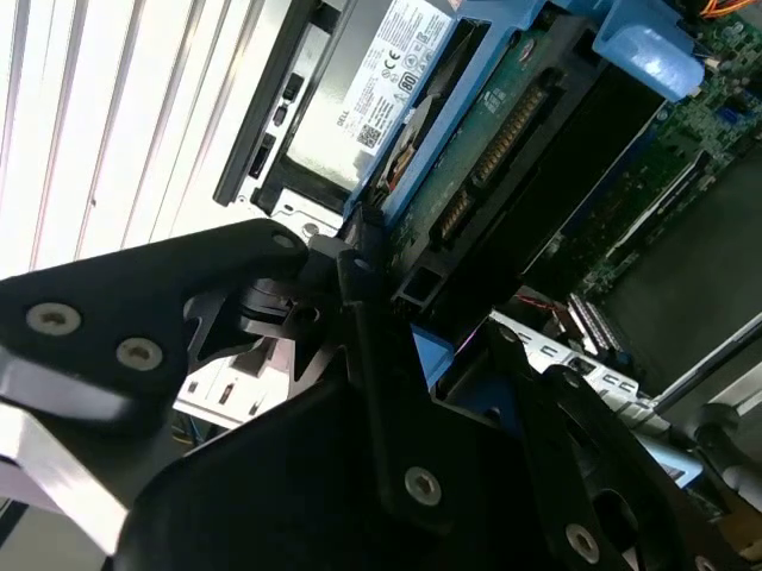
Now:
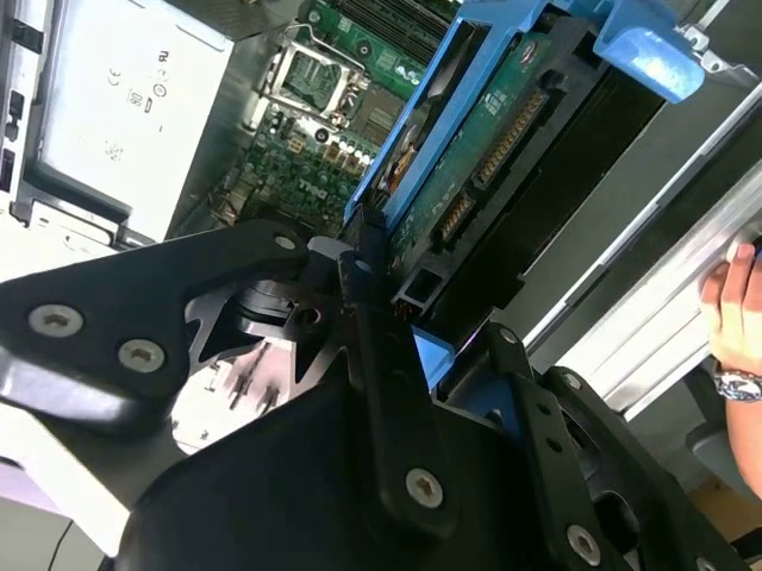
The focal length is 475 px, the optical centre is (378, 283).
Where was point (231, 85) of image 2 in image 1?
hidden
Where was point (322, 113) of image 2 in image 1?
hidden
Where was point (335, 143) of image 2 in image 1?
hidden
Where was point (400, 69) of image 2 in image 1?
hidden
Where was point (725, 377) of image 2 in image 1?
out of view
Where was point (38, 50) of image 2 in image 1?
[332, 31]
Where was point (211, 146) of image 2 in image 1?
hidden
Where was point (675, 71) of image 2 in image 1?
moved
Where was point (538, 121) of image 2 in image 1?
moved
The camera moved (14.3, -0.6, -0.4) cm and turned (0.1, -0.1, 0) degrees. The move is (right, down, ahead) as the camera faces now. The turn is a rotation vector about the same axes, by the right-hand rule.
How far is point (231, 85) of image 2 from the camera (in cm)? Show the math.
In image 1: hidden, so can't triangulate
Depth by eye ≈ 26.7 cm
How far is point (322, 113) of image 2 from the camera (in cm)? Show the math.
In image 1: hidden, so can't triangulate
Depth by eye ≈ 38.1 cm
